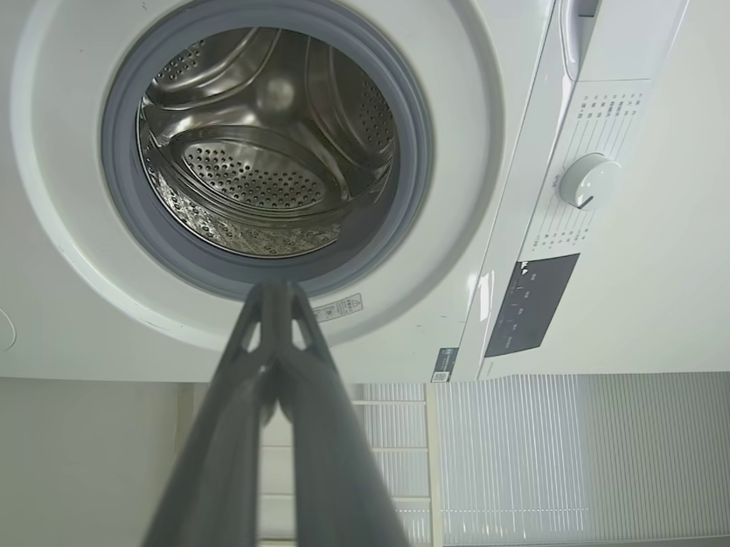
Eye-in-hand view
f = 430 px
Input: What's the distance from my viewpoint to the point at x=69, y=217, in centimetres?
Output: Roughly 43.3cm
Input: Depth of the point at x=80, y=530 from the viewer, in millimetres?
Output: Roughly 909mm
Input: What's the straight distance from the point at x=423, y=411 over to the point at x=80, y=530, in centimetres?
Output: Roughly 161.7cm
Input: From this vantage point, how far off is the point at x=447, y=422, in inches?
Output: Roughly 84.9in
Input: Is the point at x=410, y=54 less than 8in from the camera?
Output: No
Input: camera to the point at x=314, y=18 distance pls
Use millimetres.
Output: Roughly 371mm
